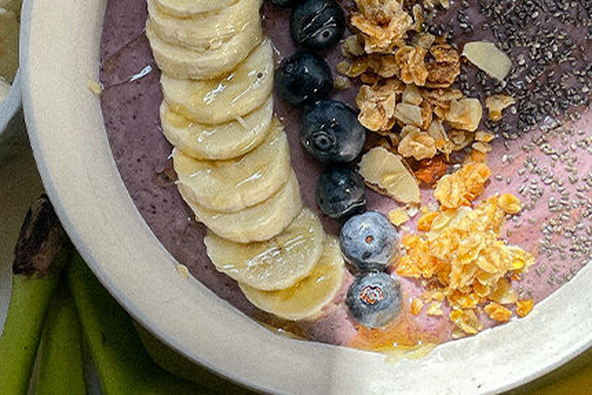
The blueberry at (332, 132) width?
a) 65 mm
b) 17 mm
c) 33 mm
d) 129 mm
b
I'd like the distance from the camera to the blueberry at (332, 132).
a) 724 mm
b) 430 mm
b
